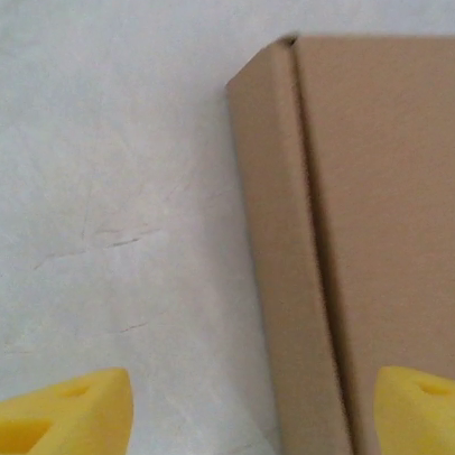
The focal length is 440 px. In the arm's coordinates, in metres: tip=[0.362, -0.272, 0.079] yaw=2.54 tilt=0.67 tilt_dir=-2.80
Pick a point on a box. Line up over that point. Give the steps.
Box: pixel (428, 177)
Where the gripper would land: (177, 342)
Offset right in the image ≈ 0.063 m
Offset up in the image ≈ 0.052 m
Image right, in the arm's axes = (cos(yaw), sin(yaw)) = (cos(2.54), sin(2.54)) = (-0.824, 0.566)
Image up, in the arm's axes = (-sin(yaw), cos(yaw)) = (-0.566, -0.824)
Move = offset right × image right + offset up × image up = 0.063 × (-0.824, 0.566) + 0.052 × (-0.566, -0.824) = (-0.081, -0.007) m
Goal = tip + move = (0.362, -0.272) + (-0.081, -0.007) = (0.281, -0.279) m
Distance to move = √((-0.081)² + (-0.007)²) = 0.081 m
Lined up already (within 0.02 m)? 0.081 ≥ 0.02, so no
